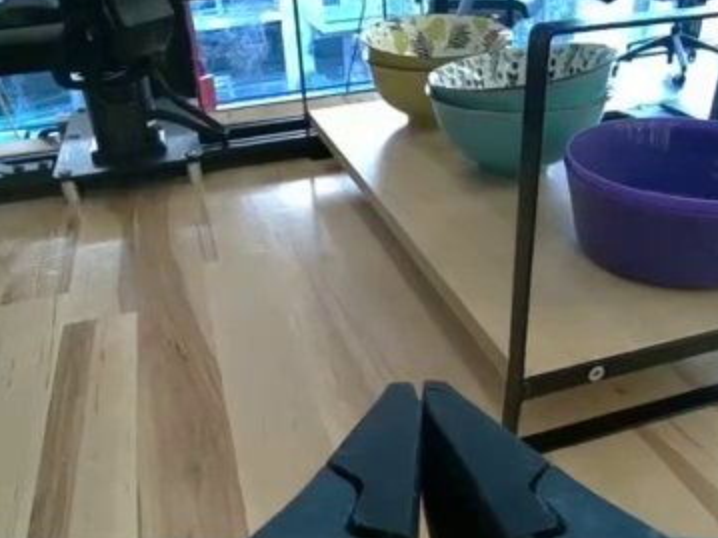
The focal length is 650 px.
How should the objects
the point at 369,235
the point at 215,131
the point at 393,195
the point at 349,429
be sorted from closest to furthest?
the point at 349,429
the point at 393,195
the point at 369,235
the point at 215,131

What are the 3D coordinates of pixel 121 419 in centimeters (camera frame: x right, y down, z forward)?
(-11.7, 7.4, 32.1)

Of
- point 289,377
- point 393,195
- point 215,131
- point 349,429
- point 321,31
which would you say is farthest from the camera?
point 321,31

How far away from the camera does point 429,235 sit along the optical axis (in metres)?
0.37

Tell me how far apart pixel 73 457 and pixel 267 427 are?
0.09 meters

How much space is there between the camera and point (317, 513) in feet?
0.20

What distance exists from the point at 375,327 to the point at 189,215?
21.8cm

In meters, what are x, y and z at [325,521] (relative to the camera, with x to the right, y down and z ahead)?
(-0.003, 0.024, 0.061)

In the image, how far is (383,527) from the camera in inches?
2.35

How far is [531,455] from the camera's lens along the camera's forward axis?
0.250ft

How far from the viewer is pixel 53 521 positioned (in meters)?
0.27

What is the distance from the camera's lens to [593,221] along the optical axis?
12.88 inches

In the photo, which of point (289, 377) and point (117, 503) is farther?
point (289, 377)

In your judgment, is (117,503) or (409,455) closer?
(409,455)

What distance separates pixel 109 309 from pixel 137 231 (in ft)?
0.35

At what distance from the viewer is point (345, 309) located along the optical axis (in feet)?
1.29

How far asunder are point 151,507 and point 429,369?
14.9cm

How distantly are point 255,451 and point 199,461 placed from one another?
1.00 inches

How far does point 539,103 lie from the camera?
20.3cm

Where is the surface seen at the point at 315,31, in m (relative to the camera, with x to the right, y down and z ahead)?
(-0.215, -1.168, 3.284)

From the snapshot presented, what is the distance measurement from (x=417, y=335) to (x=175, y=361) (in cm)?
13.4

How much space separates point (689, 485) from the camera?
0.26m

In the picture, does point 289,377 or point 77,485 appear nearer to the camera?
point 77,485
